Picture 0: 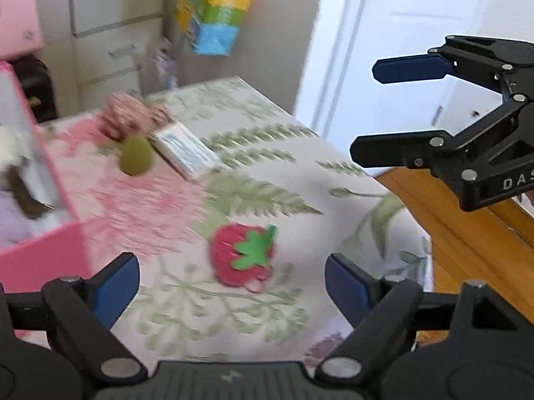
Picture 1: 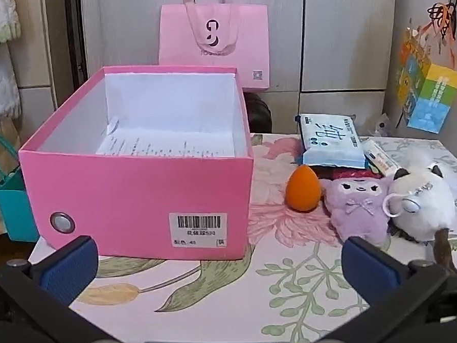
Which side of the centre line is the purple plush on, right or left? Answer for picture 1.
right
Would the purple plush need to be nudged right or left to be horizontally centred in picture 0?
right
